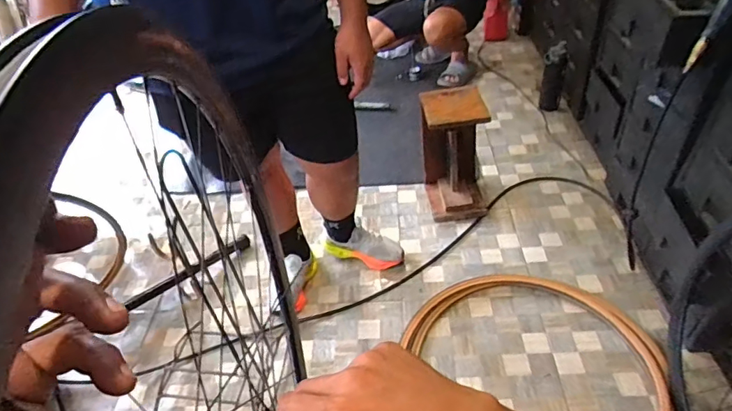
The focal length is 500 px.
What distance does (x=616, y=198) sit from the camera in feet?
5.505

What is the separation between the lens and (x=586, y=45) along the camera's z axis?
79.17 inches

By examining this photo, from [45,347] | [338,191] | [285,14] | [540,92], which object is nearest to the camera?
[45,347]

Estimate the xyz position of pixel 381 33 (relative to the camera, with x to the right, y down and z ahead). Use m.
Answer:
(0.077, -0.856, 2.506)

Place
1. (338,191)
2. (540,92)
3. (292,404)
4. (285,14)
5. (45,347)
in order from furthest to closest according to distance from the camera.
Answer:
1. (540,92)
2. (338,191)
3. (285,14)
4. (292,404)
5. (45,347)

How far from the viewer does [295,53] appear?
1074mm

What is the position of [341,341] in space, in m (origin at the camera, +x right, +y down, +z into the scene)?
(-0.070, 0.386, 1.401)

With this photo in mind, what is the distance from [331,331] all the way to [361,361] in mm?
1132

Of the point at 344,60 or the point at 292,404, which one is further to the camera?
the point at 344,60

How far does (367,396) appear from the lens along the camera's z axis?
0.314m

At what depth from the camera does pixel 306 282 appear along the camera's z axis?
158.1 cm

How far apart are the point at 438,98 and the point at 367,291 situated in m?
0.649

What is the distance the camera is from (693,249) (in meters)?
1.237

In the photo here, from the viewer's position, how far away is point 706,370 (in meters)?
1.201

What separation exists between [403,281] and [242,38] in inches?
35.15

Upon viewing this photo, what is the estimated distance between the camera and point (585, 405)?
1210 millimetres

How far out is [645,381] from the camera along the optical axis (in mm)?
1217

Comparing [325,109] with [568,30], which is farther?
[568,30]

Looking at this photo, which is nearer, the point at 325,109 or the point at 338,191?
the point at 325,109

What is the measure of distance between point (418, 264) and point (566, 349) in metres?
0.517

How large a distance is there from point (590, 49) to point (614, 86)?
0.304 meters

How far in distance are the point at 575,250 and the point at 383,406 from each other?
4.688ft

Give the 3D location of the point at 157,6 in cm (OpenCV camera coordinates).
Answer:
(-37.2, -35.4, 89.2)
